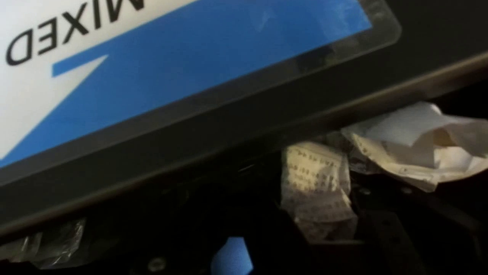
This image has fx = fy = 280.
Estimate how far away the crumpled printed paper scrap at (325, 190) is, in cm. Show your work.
True size ≈ 2.9 cm
Edge pixels: (280, 198), (351, 187)
Size in the image = √((351 − 280)² + (198 − 187)²) = 72 px
Depth = focal length × true size ÷ size in the image = 280 × 2.9 ÷ 72 = 11.3 cm
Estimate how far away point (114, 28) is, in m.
0.115
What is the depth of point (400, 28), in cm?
8.5
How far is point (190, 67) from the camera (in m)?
0.100
